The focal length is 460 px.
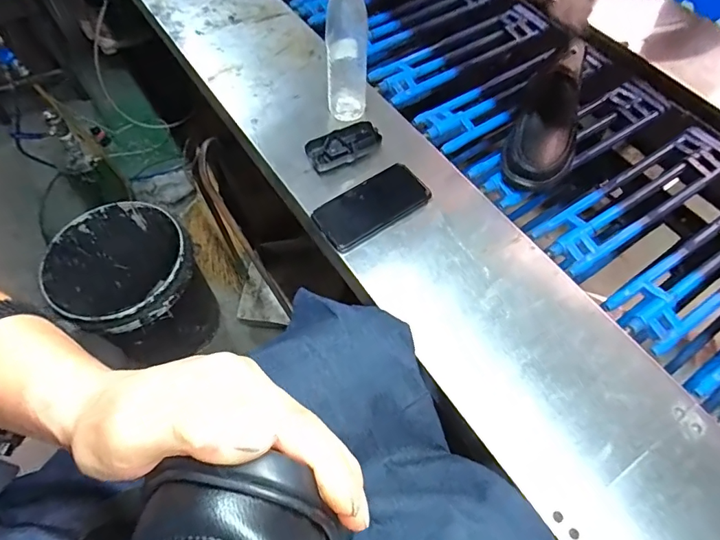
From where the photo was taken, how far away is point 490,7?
1.003m

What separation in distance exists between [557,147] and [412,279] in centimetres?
33.0

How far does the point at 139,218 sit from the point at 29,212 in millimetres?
722

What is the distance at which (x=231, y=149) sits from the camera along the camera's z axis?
1.679 meters

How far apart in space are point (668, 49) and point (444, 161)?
2.123 feet

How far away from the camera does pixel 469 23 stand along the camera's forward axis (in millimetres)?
962

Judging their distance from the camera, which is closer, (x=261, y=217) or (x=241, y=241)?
(x=241, y=241)

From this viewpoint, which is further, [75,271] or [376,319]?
[75,271]

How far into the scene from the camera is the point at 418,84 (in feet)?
2.827

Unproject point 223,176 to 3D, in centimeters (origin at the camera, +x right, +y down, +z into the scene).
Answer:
(-52.0, -35.7, 174.5)

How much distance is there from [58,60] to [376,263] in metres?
2.060

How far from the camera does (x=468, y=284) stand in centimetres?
59.5

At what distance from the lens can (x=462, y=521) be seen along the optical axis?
415 millimetres

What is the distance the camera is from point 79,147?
1.375m

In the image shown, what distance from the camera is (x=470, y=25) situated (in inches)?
37.78

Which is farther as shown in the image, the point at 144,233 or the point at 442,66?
the point at 144,233

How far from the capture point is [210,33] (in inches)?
34.31

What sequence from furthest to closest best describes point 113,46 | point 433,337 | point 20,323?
point 113,46, point 433,337, point 20,323

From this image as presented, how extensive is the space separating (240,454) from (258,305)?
1.278 metres

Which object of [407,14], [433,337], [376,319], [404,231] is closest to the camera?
[376,319]

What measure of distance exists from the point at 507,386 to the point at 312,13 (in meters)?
0.848

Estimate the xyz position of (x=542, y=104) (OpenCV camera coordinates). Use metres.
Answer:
(0.286, -0.259, 0.718)

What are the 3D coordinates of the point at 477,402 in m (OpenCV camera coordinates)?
(0.136, 0.154, 0.531)
